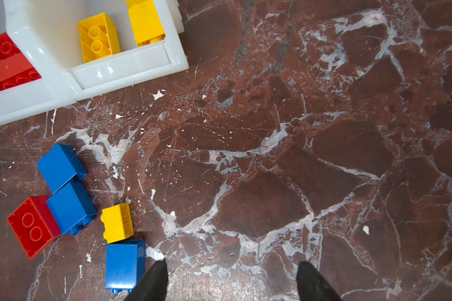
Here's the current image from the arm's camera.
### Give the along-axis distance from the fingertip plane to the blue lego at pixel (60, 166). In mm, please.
135 millimetres

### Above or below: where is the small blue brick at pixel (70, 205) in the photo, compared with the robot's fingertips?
Above

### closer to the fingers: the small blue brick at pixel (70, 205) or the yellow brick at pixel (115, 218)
The yellow brick

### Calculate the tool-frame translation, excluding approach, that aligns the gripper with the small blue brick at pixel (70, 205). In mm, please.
158 millimetres to the left, 61 millimetres down

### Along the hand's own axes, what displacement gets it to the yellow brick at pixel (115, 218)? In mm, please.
109 millimetres to the left, 67 millimetres down, 100 millimetres forward

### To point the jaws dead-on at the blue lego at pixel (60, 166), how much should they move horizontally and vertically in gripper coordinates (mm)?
174 millimetres to the left, 32 millimetres down

